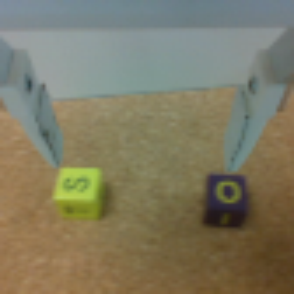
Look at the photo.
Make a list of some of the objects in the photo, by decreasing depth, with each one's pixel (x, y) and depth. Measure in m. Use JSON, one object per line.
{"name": "yellow letter cube", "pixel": [78, 190], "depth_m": 0.318}
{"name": "purple letter cube", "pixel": [225, 194], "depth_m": 0.317}

